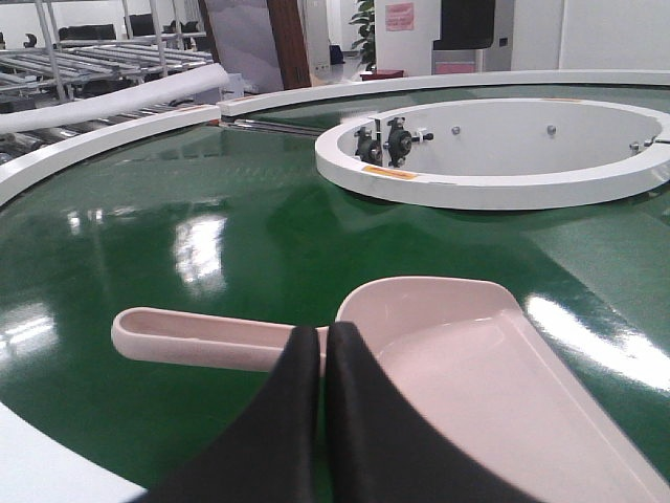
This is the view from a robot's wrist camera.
<question>In terms of distance from the camera, by what margin does the point at (427, 108) exceed the point at (467, 302)?
a: 0.146 m b: 0.250 m c: 0.727 m d: 0.426 m</question>
<answer>c</answer>
<question>How far from the camera would you say the brown pillar at (288, 42) is?
a: 1.181 m b: 1.970 m c: 0.708 m d: 0.424 m</question>
<answer>b</answer>
<question>depth check: the point at (192, 101) vs the point at (222, 148), which is farther
a: the point at (222, 148) b: the point at (192, 101)</question>
<answer>b</answer>
<question>distance from camera to the point at (197, 148)?
a: 1.705 m b: 1.107 m</question>
<answer>b</answer>
